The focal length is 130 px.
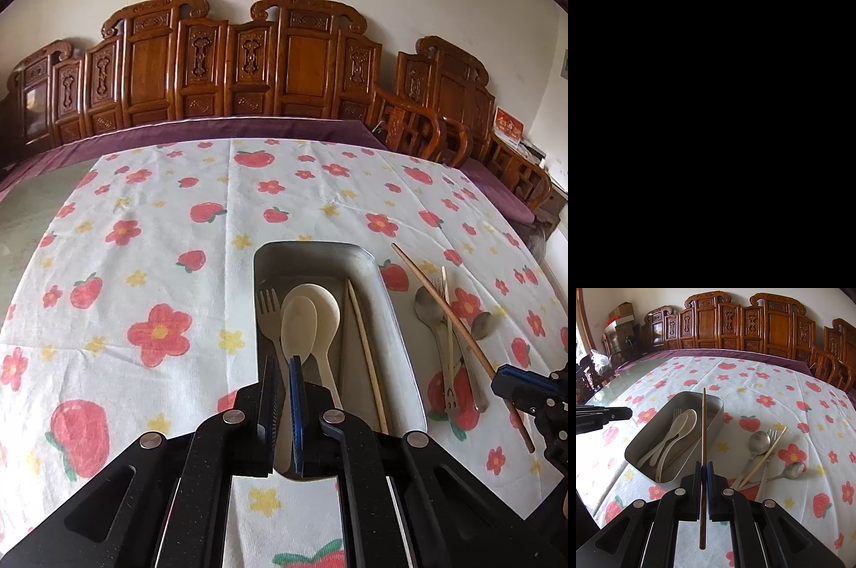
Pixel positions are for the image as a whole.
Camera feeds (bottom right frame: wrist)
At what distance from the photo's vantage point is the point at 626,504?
0.582 ft

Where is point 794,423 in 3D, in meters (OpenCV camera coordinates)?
(0.200, -0.013, 0.293)

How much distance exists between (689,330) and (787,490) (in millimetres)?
1569

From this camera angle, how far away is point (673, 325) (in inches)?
45.60

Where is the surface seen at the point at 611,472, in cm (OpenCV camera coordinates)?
(-23.6, 10.2, 22.1)

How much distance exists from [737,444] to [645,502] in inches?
8.63

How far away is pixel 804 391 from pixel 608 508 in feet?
2.127

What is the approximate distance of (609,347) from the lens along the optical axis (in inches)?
43.93

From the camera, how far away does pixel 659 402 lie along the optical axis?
1.251 ft

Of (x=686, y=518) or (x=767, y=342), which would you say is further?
(x=767, y=342)

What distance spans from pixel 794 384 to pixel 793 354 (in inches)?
31.34

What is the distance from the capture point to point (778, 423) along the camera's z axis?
29.4 centimetres

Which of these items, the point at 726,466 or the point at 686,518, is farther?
the point at 726,466

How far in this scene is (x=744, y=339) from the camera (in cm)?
102.4

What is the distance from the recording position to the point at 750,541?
40mm

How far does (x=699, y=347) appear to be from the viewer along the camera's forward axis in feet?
4.038

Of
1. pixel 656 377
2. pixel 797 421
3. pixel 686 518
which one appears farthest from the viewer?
pixel 656 377
